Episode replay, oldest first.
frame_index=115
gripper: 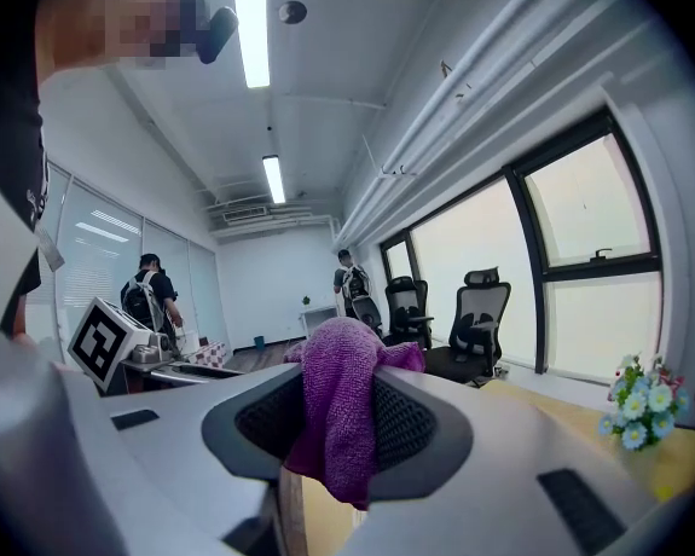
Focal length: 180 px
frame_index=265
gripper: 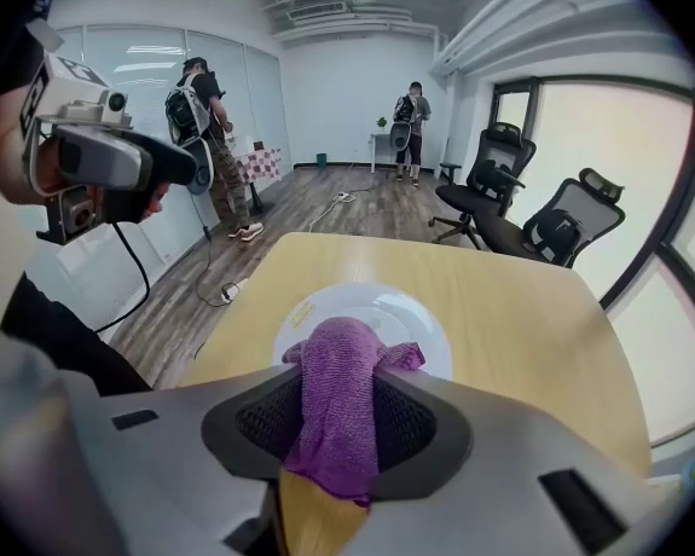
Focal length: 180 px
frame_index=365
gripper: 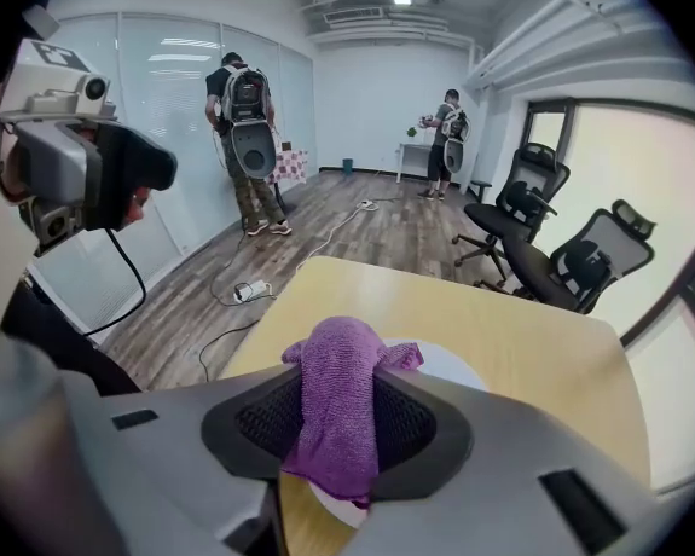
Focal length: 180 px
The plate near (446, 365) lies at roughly 0.5 ft from the camera.
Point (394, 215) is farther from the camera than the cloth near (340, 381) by 6.7 ft.
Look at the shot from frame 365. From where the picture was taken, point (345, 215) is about 6.9 ft away.
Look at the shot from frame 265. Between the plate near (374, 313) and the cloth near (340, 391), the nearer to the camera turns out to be the cloth.
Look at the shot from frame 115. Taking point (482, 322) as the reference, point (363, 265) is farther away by 8.9 ft.
